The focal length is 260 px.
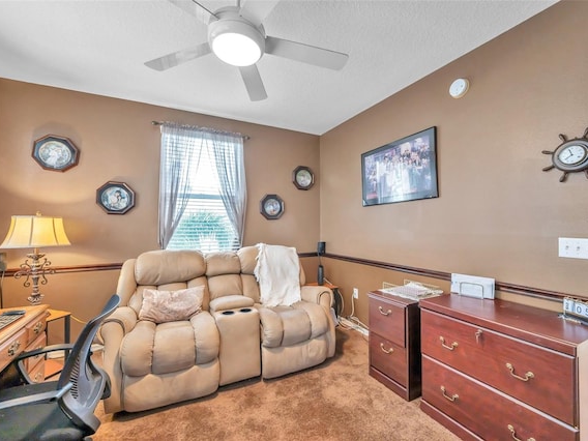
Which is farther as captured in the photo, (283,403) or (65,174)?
(65,174)

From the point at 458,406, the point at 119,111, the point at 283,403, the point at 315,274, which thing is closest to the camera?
the point at 458,406

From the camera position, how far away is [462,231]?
2.12 m

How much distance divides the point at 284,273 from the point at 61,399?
201 centimetres

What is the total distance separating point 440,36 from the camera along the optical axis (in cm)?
190

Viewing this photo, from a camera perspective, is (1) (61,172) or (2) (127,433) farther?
(1) (61,172)

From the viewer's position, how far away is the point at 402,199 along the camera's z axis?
2625mm

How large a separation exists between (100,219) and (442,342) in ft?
10.7

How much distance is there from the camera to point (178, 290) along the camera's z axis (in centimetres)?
246

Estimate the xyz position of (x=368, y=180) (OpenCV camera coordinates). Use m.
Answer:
(0.86, -0.46, 3.04)

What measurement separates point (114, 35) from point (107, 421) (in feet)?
8.76

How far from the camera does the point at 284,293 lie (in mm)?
2765

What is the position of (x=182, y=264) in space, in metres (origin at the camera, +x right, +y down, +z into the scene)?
(-1.10, 0.43, 2.57)

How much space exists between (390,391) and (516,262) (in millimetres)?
1319

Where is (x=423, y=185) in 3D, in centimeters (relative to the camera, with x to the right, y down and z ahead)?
(119, -32, 241)

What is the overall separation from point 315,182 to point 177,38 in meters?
2.47

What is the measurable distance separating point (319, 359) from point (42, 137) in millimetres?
3345

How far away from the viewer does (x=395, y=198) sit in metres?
2.69

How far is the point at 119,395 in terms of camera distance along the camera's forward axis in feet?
5.70

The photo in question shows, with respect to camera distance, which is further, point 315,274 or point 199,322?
point 315,274

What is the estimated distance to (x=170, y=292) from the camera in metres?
2.35

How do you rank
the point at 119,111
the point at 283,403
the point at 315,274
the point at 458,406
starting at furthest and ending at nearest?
the point at 315,274
the point at 119,111
the point at 283,403
the point at 458,406

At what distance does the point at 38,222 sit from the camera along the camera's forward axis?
6.89 ft
